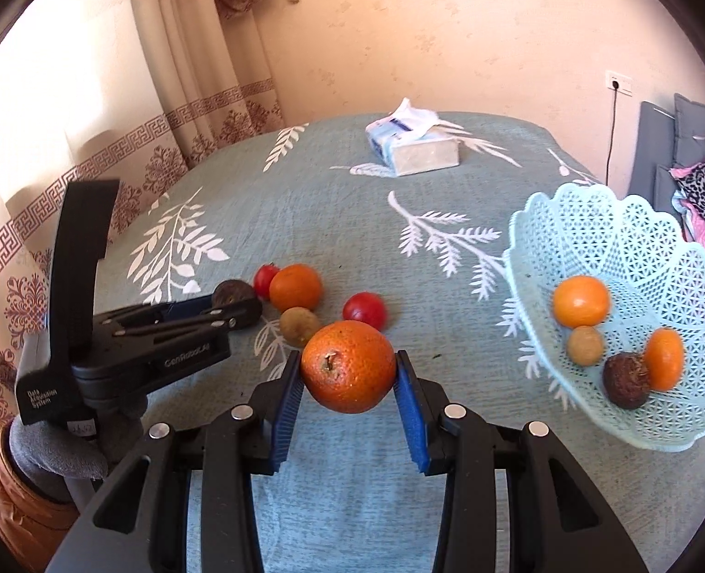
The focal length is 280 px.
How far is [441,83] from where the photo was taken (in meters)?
0.836

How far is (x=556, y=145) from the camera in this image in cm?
35.9

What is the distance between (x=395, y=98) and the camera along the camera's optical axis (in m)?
0.916

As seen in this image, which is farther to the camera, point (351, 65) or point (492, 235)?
point (351, 65)

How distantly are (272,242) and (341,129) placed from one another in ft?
1.016

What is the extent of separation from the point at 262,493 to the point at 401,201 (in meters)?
0.286

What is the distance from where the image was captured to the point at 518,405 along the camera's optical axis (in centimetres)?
13.3

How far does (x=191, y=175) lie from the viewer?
503 millimetres

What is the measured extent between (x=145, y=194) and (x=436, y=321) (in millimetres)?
686

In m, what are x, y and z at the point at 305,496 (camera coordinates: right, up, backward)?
(-0.024, -0.111, -0.118)

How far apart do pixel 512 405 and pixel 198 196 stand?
0.512 m

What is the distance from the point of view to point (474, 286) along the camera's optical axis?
20.0 cm

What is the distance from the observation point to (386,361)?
10.7cm

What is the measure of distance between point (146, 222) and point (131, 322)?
352 mm

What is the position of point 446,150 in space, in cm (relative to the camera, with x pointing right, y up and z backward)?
(12.0, 17.1, -31.6)

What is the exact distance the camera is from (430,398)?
0.087 metres

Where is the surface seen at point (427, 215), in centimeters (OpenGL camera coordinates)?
(7.4, 7.0, -26.7)

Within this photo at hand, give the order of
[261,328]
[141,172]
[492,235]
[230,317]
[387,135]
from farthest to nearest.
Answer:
[141,172]
[387,135]
[492,235]
[261,328]
[230,317]

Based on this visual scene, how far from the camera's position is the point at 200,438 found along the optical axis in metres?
0.068

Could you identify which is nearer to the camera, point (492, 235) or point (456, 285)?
point (456, 285)

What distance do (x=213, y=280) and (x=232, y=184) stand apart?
24.2 centimetres

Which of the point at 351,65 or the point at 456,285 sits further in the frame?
the point at 351,65

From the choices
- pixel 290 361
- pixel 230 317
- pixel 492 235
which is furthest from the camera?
pixel 492 235
